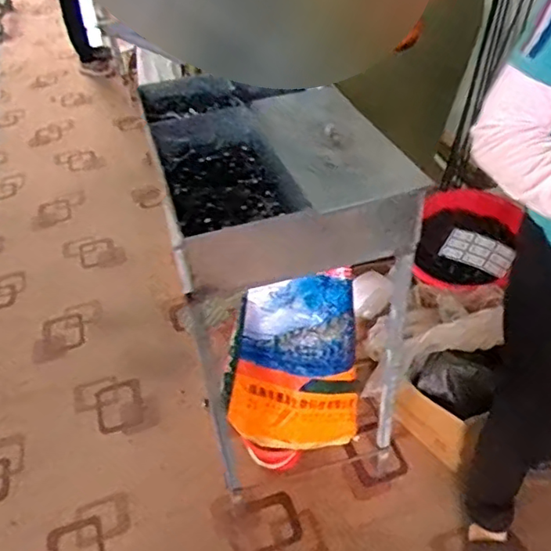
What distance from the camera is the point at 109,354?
1963 mm

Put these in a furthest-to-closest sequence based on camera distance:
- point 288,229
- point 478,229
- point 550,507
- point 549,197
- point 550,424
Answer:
point 478,229, point 550,507, point 550,424, point 288,229, point 549,197

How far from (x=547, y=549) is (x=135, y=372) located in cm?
127.7

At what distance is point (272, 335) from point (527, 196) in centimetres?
82.4

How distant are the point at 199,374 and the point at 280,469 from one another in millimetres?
480

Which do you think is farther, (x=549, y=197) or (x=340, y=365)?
(x=340, y=365)

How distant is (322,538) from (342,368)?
17.28 inches

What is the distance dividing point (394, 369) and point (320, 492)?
1.456ft

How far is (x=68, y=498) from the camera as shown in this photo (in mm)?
1619

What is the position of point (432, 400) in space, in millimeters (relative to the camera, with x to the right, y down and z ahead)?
(401, 319, 1477)

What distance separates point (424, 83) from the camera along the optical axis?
1.49 metres

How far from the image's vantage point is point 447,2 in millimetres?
1357

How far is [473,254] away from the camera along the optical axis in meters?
1.71

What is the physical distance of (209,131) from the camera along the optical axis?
45.83 inches

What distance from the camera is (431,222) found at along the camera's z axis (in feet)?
5.56

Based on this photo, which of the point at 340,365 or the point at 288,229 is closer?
the point at 288,229

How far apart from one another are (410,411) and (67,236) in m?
1.89

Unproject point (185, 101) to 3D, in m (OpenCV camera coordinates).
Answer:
(-0.197, -0.379, 1.256)

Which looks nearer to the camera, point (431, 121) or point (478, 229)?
point (431, 121)

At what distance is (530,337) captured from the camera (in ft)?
3.34

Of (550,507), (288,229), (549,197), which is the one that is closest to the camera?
(549,197)

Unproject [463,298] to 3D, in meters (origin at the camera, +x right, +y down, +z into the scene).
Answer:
(0.499, 0.061, 1.532)

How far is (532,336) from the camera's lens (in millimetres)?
1015
